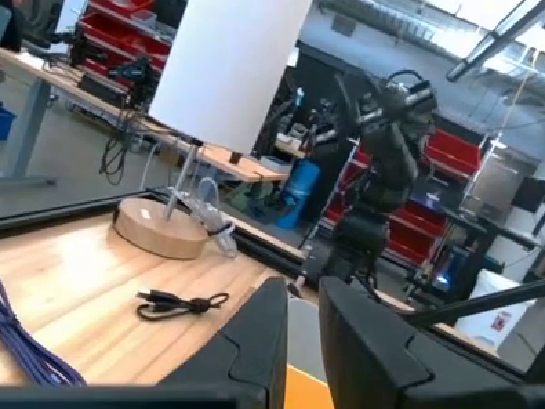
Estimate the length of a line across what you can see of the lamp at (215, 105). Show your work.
Physical size: about 14.7 cm
Edge pixels: (159, 84), (261, 124)
Apparent size = sqrt((261 - 159)^2 + (124 - 84)^2) = 110 px
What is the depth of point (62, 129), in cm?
424.1
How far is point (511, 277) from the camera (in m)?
4.069
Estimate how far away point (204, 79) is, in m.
0.564
